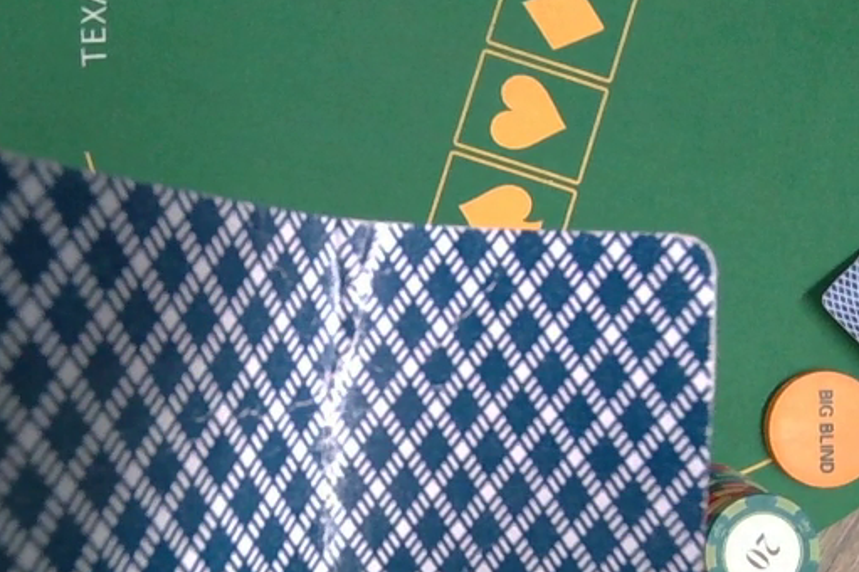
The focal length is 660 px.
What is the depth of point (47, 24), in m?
0.27
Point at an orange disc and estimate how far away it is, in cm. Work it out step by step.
Pixel: (824, 419)
Opposite edges: (824, 370), (824, 487)
Span in pixels = 487 − 370 = 117 px
Physical span ≈ 4.8 cm
Depth = focal length × physical span / span in pixels = 660 × 4.8 / 117 = 27.1 cm
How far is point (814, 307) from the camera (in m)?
0.28
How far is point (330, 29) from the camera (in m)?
0.27
